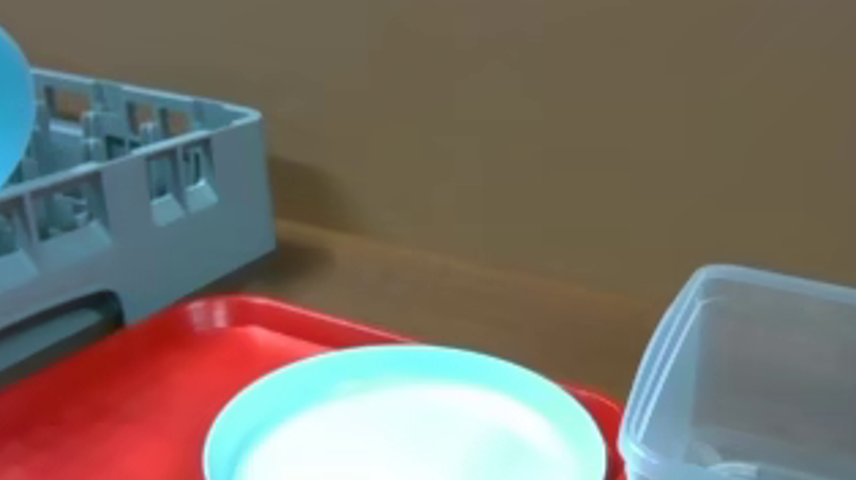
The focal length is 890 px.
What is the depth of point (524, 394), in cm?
46.4
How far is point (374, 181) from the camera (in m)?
0.68
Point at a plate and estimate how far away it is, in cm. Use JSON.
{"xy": [407, 467], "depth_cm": 42.0}
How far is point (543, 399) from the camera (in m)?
0.46
